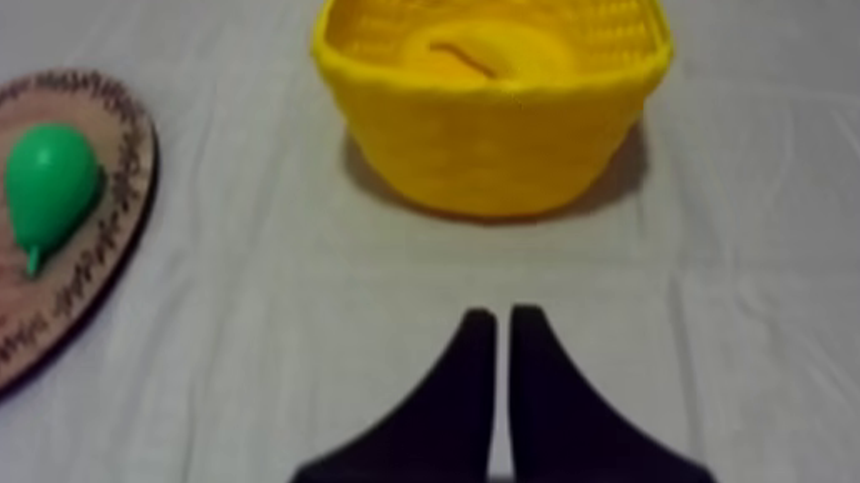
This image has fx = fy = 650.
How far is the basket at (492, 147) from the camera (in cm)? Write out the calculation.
Real size: about 17.0 cm
Opposite edges: (314, 57), (672, 57)
Size in pixels = 672 - 314 = 358 px
Depth = focal length * real size / size in pixels = 650 * 17.0 / 358 = 30.9 cm
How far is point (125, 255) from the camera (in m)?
0.326
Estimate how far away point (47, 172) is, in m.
0.305
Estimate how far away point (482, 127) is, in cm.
29.8
